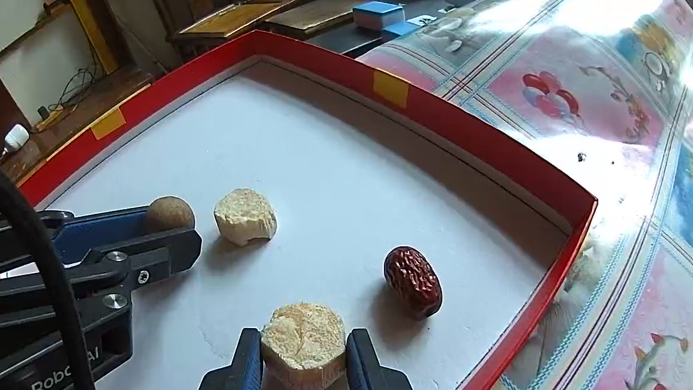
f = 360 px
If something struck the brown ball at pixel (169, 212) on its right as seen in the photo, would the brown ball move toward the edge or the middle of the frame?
the edge
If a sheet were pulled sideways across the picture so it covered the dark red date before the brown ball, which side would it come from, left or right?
right
